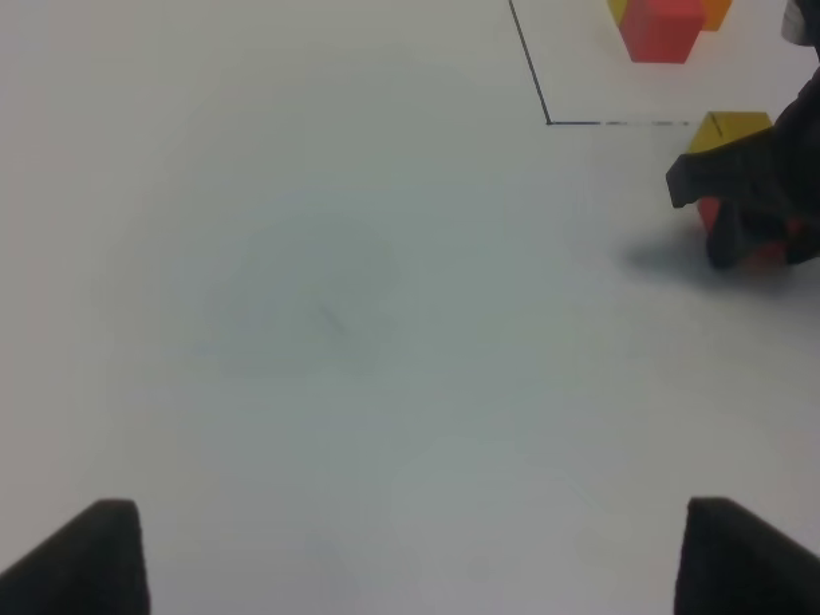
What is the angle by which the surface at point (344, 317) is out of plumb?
Roughly 90°.

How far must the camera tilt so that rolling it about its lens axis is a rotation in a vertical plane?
Roughly 54°.

